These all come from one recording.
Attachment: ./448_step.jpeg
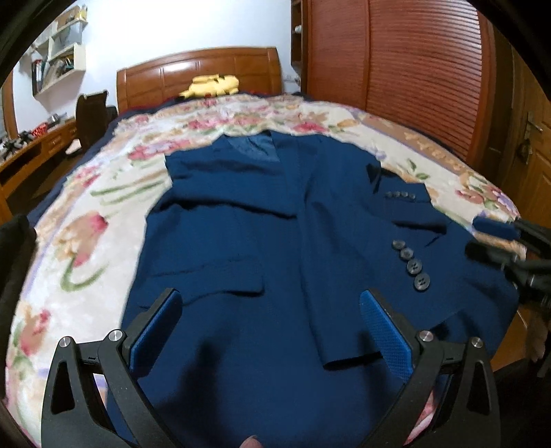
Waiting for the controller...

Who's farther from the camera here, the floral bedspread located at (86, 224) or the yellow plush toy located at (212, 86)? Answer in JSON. {"result": "yellow plush toy"}
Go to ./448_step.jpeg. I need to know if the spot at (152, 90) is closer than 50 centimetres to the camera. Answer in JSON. {"result": false}
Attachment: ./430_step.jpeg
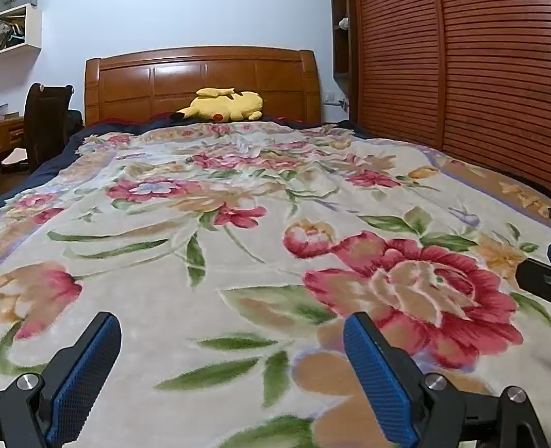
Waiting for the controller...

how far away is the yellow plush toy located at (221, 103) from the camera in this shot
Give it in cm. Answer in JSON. {"result_cm": 157.5}
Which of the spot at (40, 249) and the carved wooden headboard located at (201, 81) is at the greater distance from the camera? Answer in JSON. {"result": "carved wooden headboard located at (201, 81)"}
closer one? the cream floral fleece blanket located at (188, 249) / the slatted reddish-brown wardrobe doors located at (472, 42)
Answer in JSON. {"result": "cream floral fleece blanket"}
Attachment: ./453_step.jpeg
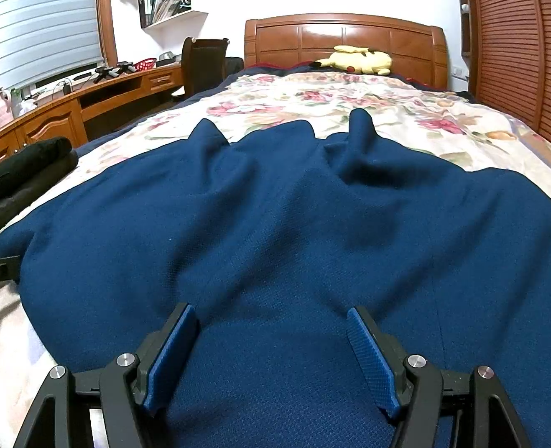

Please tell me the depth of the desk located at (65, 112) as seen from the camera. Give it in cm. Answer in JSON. {"result_cm": 91.3}
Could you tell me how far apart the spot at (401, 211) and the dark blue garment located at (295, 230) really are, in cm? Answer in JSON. {"result_cm": 7.4}
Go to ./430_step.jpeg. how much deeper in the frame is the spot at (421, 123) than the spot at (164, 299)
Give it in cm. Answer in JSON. {"result_cm": 90.5}
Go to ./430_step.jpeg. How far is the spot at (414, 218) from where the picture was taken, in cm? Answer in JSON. {"result_cm": 52.8}
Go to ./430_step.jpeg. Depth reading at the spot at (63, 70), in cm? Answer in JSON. {"result_cm": 144.3}
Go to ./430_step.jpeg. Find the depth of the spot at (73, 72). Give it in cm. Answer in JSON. {"result_cm": 146.9}
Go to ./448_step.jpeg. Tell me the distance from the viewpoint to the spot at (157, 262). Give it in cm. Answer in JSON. {"result_cm": 21.8}
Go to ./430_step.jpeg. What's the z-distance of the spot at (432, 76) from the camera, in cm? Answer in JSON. {"result_cm": 107.4}
